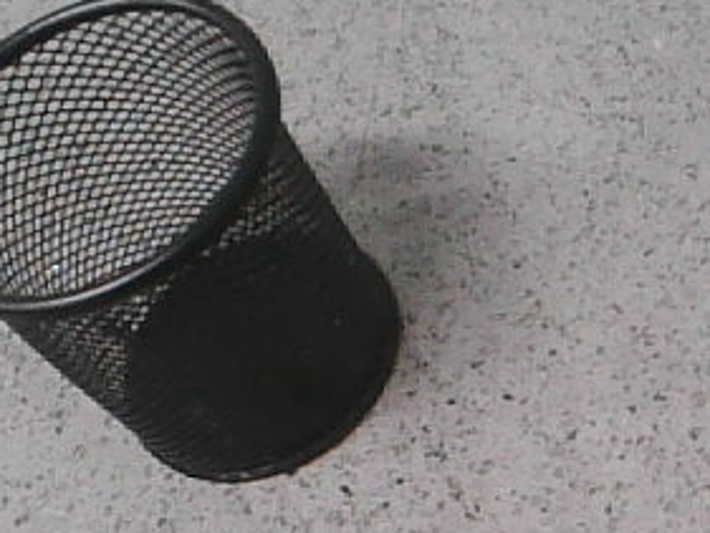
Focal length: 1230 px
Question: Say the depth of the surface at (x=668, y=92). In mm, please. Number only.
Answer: 370

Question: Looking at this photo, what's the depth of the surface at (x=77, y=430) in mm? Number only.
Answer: 372

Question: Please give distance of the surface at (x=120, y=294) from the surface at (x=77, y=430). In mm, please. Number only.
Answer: 120

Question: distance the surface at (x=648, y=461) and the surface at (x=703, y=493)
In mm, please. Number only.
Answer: 17

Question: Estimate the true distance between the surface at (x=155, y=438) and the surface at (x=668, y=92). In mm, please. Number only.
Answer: 180

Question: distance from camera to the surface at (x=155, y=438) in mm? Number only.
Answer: 332

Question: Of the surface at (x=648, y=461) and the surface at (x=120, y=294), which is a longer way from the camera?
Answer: surface at (x=648, y=461)

